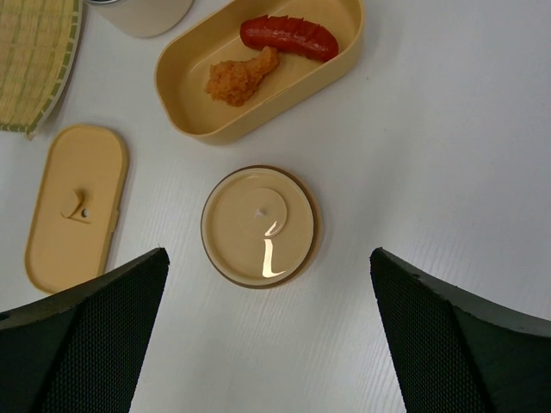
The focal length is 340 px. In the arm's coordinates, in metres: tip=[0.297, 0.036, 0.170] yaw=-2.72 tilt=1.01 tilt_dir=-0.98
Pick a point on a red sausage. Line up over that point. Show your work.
Red sausage: at (299, 36)
Going straight down, the gripper lands at: (311, 252)
Gap right in the image ≈ -0.005 m
Gap up in the image ≈ 0.183 m
Image right, in the arm's axes = (cos(yaw), sin(yaw)) = (cos(-2.72), sin(-2.72)) = (-0.912, -0.409)
Image up, in the arm's axes = (-sin(yaw), cos(yaw)) = (0.409, -0.912)
Move = gap right · image right + gap up · image up = -0.005 · (-0.912, -0.409) + 0.183 · (0.409, -0.912) = (0.079, -0.165) m
Target = tip + move = (0.297, 0.036) + (0.079, -0.165) = (0.376, -0.129) m
Length of the move = √(0.079² + (-0.165)²) = 0.183 m
Lined up before moving (within 0.02 m)? 0.183 ≥ 0.02, so no
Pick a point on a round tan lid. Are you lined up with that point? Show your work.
Round tan lid: at (261, 221)
Going straight down, the gripper lands at: (311, 252)
Gap right in the image ≈ -0.045 m
Gap up in the image ≈ 0.027 m
Image right, in the arm's axes = (cos(yaw), sin(yaw)) = (cos(-2.72), sin(-2.72)) = (-0.912, -0.409)
Image up, in the arm's axes = (-sin(yaw), cos(yaw)) = (0.409, -0.912)
Move = gap right · image right + gap up · image up = -0.045 · (-0.912, -0.409) + 0.027 · (0.409, -0.912) = (0.052, -0.006) m
Target = tip + move = (0.297, 0.036) + (0.052, -0.006) = (0.349, 0.030) m
Length of the move = √(0.052² + (-0.006)²) = 0.052 m
Lined up (within 0.02 m)? 0.052 ≥ 0.02, so no
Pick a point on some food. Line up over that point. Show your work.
Food: at (234, 81)
Going straight down, the gripper lands at: (311, 252)
Gap right in the image ≈ -0.063 m
Gap up in the image ≈ 0.146 m
Image right, in the arm's axes = (cos(yaw), sin(yaw)) = (cos(-2.72), sin(-2.72)) = (-0.912, -0.409)
Image up, in the arm's axes = (-sin(yaw), cos(yaw)) = (0.409, -0.912)
Move = gap right · image right + gap up · image up = -0.063 · (-0.912, -0.409) + 0.146 · (0.409, -0.912) = (0.117, -0.107) m
Target = tip + move = (0.297, 0.036) + (0.117, -0.107) = (0.414, -0.071) m
Length of the move = √(0.117² + (-0.107)²) = 0.159 m
Lined up before moving (within 0.02 m)? 0.159 ≥ 0.02, so no
